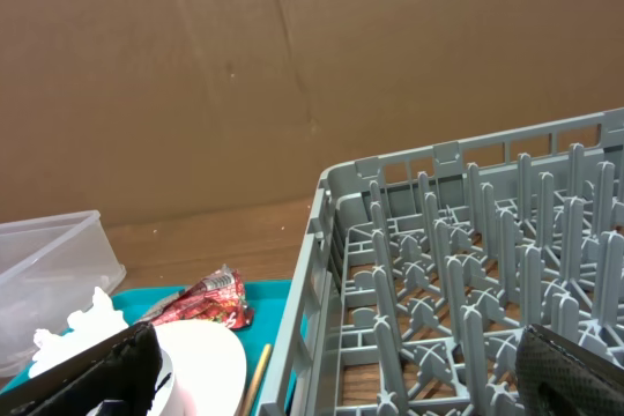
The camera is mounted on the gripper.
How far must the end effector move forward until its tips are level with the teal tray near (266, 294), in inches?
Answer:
around 10.5 in
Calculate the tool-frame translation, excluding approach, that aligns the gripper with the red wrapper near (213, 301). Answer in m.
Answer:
left: 0.129 m and down: 0.179 m
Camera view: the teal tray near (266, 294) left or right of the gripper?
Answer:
left
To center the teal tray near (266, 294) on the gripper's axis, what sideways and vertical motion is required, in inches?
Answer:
left: 3.1 in and down: 7.5 in
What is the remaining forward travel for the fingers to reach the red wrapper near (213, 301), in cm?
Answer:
around 23.9 cm
